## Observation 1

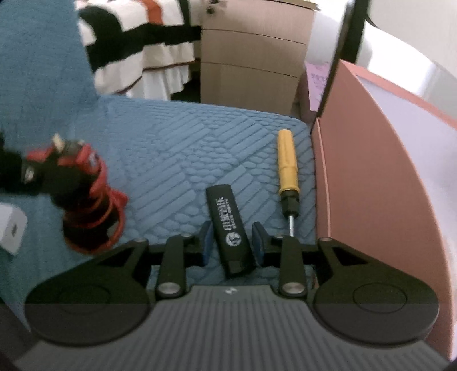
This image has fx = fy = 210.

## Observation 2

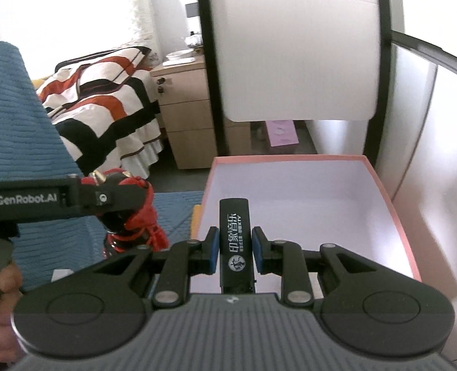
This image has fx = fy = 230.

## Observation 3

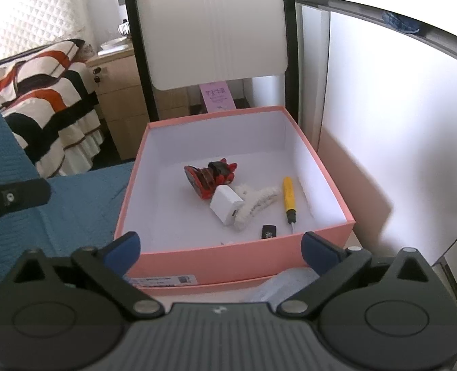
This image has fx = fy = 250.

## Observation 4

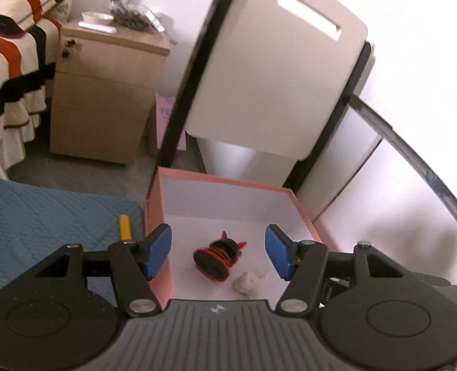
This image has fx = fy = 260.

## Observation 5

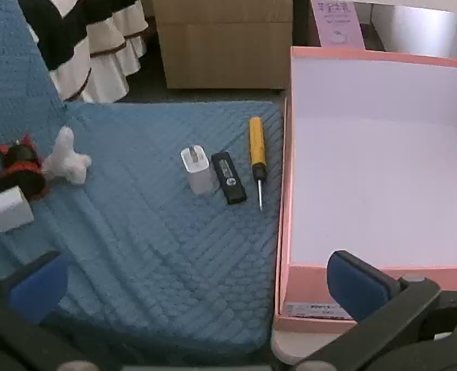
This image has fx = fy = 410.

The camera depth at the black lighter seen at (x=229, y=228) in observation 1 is 15.3 cm.
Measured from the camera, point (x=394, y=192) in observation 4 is 40.9 cm away.
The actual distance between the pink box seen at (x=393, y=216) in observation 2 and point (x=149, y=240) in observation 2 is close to 33.8 cm.
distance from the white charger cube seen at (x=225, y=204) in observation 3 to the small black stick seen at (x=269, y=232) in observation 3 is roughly 8.9 cm
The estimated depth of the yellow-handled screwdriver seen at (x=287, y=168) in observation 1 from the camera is 20.6 cm.
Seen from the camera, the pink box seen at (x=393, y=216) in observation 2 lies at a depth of 27.9 cm.
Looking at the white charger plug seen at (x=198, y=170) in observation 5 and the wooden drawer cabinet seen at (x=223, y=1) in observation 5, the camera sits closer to the white charger plug.
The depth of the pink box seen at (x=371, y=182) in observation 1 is 10.9 cm.
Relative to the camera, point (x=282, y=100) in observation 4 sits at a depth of 45.1 cm.
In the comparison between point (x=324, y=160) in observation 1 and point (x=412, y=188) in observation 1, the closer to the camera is point (x=412, y=188) in observation 1.
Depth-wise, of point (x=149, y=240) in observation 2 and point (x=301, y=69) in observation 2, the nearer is point (x=149, y=240) in observation 2.
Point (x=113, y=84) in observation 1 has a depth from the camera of 38.1 cm.
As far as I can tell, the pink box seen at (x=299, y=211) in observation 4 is 53.9 cm from the camera.
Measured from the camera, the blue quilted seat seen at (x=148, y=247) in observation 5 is 45.8 cm away.
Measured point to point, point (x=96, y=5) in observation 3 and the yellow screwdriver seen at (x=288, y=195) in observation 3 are 142.0 cm apart.
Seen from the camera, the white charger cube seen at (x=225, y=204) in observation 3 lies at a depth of 43.4 cm.
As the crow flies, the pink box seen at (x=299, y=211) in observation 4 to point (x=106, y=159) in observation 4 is 88.3 cm.
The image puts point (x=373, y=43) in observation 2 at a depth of 27.5 cm.
